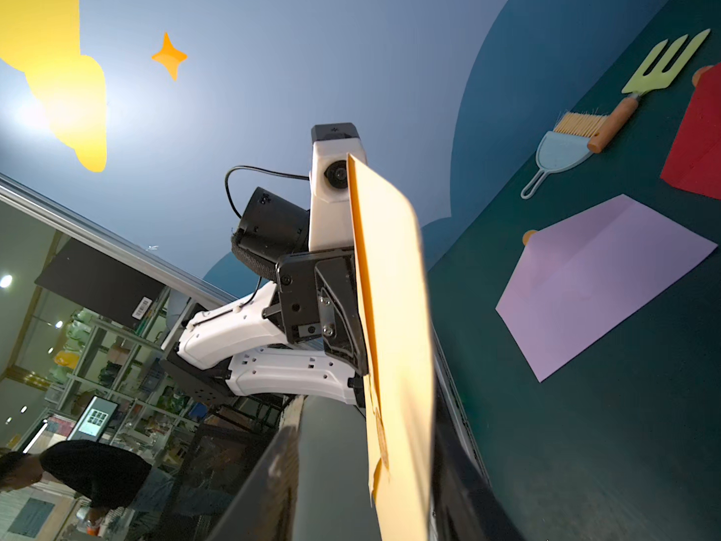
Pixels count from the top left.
**What's the depth to the surface at (302, 460)? Round it.**
I'd estimate 81 cm.

**What's the depth to the surface at (696, 438)? Round it.**
I'd estimate 29 cm.

**What's the depth to the surface at (647, 513)? Round it.**
I'd estimate 29 cm.

**What's the depth to the surface at (468, 320)? Round it.**
I'd estimate 57 cm.

**What's the depth to the surface at (620, 421)? Round it.**
I'd estimate 34 cm.

**What's the depth to the surface at (490, 112)? Round it.**
I'd estimate 62 cm.

**Let me know the depth of the surface at (141, 313). Round it.**
Around 84 cm.

